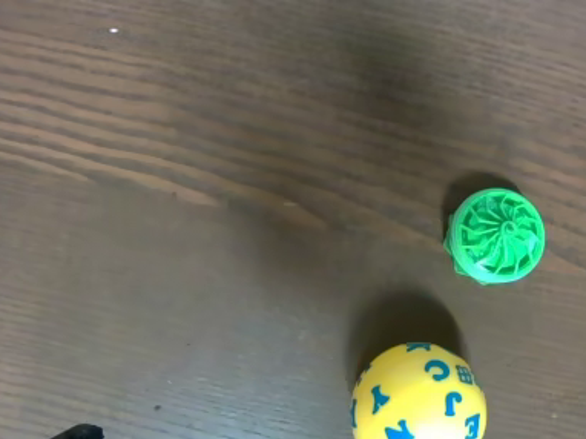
Considering only width, is the green toy narrow enough to pass between fingers opened to 4 cm?
no

To get the green toy to the yellow ball, which way does it have to go in the frame: down or up?
down

For horizontal centring in the photo, must the yellow ball travel left or right?
left

In which horizontal direction must the green toy be translated to be centred in the frame?
left

